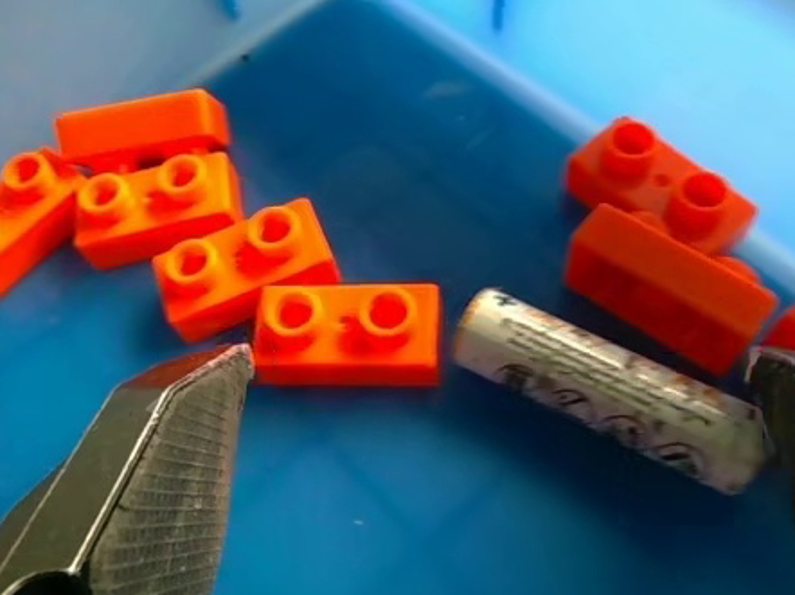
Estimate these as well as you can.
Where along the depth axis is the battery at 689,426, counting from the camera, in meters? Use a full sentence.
Relative to the camera, the battery at 689,426 sits at a depth of 0.109 meters.

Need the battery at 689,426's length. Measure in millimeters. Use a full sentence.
The real-world length of the battery at 689,426 comes to approximately 51 millimeters.

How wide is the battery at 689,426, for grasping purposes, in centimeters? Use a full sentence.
The breadth of the battery at 689,426 is about 1.4 centimeters.

